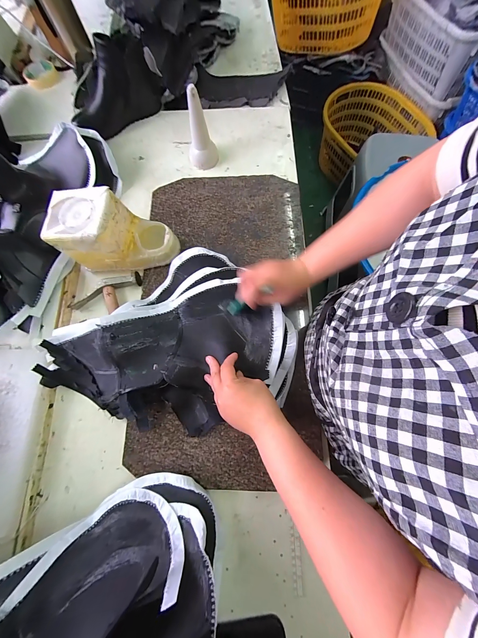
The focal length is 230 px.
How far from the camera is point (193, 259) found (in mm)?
449

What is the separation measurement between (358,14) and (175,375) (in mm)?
1981

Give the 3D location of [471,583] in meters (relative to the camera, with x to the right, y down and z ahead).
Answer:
(0.109, 0.124, 0.110)

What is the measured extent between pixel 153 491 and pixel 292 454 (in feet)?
0.836

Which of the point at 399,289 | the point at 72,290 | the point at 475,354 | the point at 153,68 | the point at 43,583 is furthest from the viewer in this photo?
the point at 153,68

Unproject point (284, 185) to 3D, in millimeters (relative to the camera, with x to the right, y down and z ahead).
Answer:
(106, -313, 551)

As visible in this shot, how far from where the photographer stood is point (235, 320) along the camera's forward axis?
17.42 inches

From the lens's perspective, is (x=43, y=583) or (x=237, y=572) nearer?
(x=43, y=583)

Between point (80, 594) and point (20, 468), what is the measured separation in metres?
0.234

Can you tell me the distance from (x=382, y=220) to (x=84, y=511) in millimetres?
651

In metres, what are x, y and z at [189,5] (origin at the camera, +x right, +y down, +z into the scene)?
(-0.138, -0.870, 0.653)

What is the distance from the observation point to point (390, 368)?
0.186 metres

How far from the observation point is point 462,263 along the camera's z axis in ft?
0.524

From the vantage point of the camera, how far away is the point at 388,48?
4.456ft

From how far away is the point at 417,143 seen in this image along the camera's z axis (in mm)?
964

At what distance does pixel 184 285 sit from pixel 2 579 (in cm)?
47.2

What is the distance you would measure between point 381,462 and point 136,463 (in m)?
0.397

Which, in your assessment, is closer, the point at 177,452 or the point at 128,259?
the point at 177,452

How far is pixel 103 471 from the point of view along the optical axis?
41.7 cm

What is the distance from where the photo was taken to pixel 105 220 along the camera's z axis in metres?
0.406

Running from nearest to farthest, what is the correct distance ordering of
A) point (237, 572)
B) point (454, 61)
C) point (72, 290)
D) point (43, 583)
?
point (43, 583), point (237, 572), point (72, 290), point (454, 61)

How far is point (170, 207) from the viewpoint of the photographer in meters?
0.543

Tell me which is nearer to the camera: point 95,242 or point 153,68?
point 95,242
